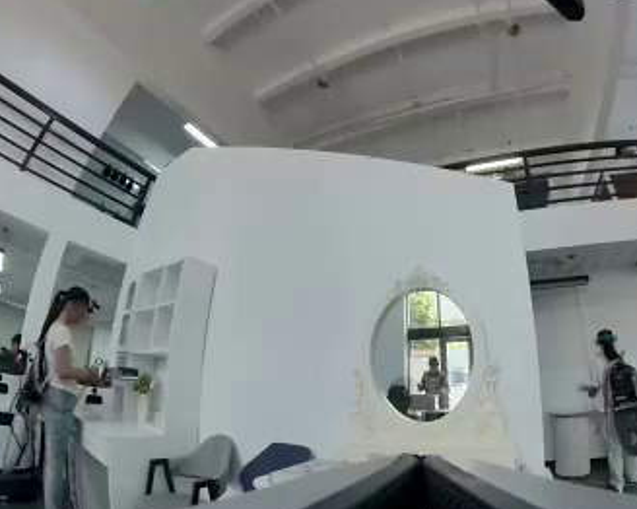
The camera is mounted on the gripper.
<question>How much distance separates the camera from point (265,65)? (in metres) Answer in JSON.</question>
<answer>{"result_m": 5.22}</answer>
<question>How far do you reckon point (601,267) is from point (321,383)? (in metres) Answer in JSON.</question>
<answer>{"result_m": 3.77}</answer>
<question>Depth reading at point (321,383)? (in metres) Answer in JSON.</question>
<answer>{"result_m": 1.36}</answer>
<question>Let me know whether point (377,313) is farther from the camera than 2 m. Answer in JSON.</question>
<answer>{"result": false}</answer>
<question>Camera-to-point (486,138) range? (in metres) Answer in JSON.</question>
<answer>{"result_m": 5.29}</answer>
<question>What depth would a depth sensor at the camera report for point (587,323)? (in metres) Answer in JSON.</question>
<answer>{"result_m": 2.56}</answer>
